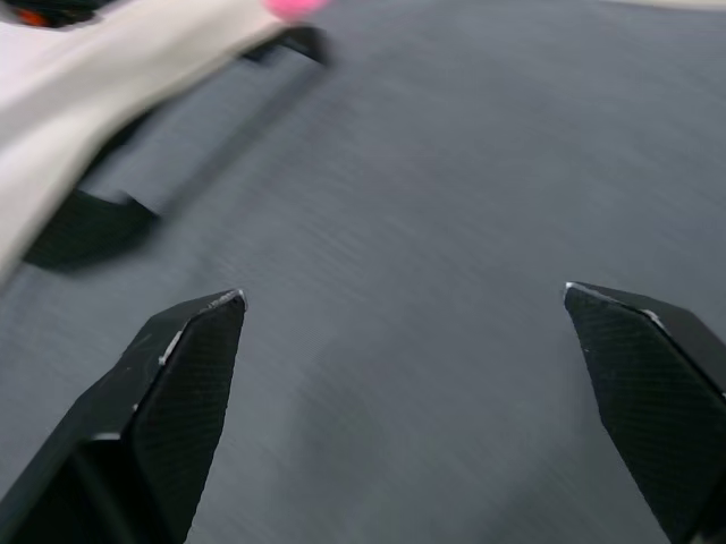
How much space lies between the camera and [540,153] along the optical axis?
0.631 feet

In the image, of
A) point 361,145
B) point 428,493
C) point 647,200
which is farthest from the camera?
point 361,145

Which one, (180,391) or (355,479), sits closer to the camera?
(180,391)

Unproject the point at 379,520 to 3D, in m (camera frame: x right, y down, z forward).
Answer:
(0.004, 0.068, 0.119)

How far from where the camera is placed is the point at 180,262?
220 millimetres

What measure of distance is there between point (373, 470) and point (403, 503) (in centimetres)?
1.2

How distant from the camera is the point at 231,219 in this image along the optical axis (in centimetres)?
22.2

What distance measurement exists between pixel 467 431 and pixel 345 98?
19.2 centimetres

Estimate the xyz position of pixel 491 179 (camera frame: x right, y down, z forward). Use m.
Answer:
(0.054, -0.037, 0.189)

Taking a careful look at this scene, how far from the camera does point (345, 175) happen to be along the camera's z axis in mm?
211

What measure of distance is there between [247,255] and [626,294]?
0.156m

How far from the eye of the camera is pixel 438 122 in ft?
0.728

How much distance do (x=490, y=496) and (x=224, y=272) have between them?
14.4cm

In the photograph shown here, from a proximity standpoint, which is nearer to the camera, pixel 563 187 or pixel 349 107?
pixel 563 187

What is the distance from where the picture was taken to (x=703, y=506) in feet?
0.204

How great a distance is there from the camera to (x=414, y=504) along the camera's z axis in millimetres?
120

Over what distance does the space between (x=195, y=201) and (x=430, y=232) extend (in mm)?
137

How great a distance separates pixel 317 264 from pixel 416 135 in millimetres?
86

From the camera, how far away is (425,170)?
202 mm

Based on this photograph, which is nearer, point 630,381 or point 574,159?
point 630,381

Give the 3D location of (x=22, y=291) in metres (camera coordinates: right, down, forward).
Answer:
(-0.183, 0.013, 0.237)

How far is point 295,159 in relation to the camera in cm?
22.9

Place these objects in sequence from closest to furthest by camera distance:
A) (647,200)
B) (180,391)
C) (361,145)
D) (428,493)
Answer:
(180,391)
(428,493)
(647,200)
(361,145)
